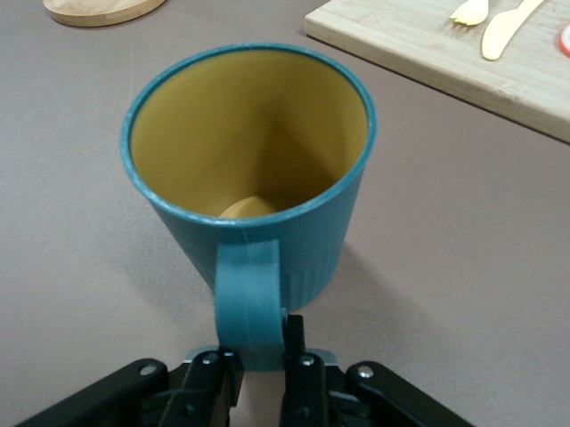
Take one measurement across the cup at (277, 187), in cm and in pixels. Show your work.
Real span ≈ 11.4 cm
Edges: (204, 52), (328, 281)
Span in pixels = √((328 - 204)² + (281 - 52)²) = 260 px
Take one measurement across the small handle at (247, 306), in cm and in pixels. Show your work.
Real span ≈ 2.0 cm
Edges: (215, 308), (280, 304)
Span in pixels = √((280 - 215)² + (308 - 304)²) = 65 px
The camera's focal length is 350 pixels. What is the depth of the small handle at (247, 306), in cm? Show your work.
Distance from the camera = focal length · real span / span in pixels = 350 · 2.0 / 65 = 10.8 cm
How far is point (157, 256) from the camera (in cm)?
19.7
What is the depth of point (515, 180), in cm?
21.8
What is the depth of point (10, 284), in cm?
19.1
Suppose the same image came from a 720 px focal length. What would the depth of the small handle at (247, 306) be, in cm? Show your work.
Distance from the camera = focal length · real span / span in pixels = 720 · 2.0 / 65 = 22.2 cm
